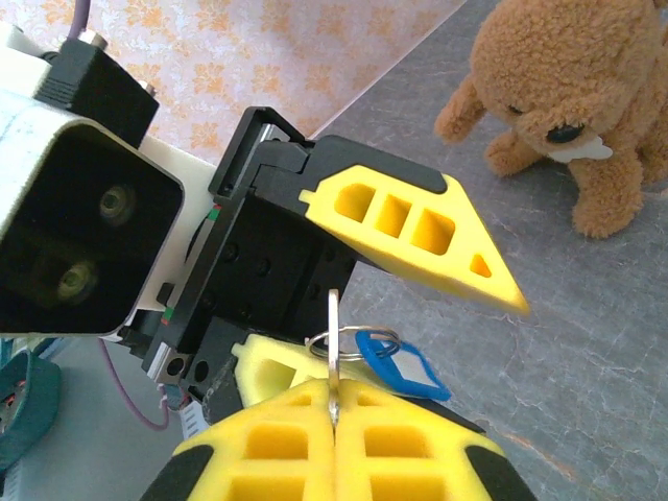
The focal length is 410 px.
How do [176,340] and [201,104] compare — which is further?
[201,104]

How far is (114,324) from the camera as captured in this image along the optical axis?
0.366 feet

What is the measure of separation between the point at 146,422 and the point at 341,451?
0.58m

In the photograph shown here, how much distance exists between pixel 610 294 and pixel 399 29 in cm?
58.8

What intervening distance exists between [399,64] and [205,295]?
64.3 centimetres

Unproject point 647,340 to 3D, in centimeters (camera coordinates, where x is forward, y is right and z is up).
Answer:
(31.8, 24.3, -7.4)

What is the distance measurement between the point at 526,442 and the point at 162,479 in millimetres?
346

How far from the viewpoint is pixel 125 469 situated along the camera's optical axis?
0.54m

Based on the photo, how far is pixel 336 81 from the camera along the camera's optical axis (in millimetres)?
739

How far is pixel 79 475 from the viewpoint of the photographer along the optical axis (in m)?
0.58

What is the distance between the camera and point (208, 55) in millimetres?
625

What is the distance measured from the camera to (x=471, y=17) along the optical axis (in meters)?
0.63

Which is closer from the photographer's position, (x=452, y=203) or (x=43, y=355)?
(x=452, y=203)

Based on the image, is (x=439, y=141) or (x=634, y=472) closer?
(x=634, y=472)

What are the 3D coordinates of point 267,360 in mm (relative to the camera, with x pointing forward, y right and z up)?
(113, -20, -31)

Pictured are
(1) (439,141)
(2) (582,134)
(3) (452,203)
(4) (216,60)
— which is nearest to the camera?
(3) (452,203)

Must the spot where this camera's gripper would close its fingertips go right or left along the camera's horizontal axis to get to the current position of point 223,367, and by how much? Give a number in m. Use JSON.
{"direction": "left", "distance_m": 0.034}

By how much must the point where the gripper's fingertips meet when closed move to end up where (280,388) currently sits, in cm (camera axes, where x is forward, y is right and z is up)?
(2.2, -1.7, -0.5)

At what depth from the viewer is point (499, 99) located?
0.30 m

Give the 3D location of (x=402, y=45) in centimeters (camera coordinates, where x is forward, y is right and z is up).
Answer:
(74.7, 11.8, 37.1)

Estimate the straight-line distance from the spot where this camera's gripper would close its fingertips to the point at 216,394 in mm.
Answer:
42

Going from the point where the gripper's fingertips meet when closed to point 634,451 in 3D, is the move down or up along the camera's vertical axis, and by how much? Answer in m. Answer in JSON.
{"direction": "down", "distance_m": 0.112}

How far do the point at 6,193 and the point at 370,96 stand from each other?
2.126ft

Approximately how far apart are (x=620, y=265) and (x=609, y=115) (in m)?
0.15

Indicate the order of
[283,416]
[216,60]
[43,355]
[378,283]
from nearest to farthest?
1. [283,416]
2. [378,283]
3. [216,60]
4. [43,355]

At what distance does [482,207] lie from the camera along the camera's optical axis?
45.5 cm

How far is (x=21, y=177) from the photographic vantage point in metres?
0.07
